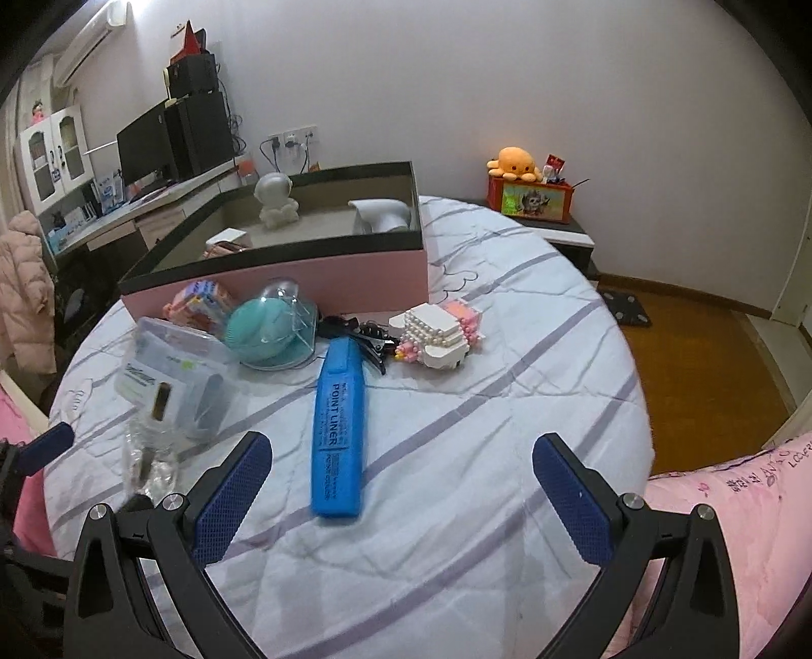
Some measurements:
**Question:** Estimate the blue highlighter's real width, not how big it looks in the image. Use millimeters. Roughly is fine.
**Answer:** 25 millimetres

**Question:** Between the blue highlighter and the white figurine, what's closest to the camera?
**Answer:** The blue highlighter

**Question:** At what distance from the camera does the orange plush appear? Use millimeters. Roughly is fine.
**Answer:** 942 millimetres

